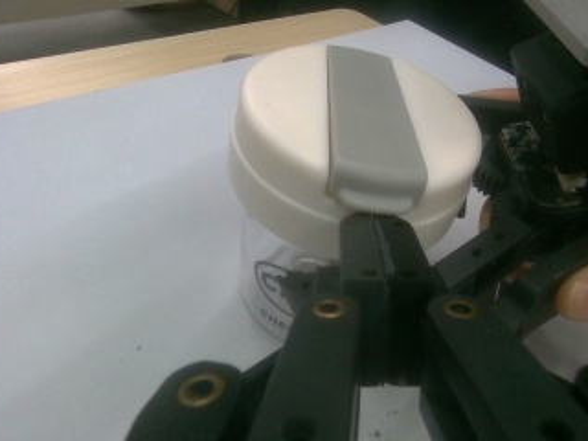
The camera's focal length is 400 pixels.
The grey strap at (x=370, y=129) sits 11cm from the camera.
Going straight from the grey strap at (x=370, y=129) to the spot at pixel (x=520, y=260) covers 6cm.
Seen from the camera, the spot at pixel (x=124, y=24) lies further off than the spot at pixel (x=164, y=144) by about 151cm.
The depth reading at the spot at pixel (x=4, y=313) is 18cm.
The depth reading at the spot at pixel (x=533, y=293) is 10cm.
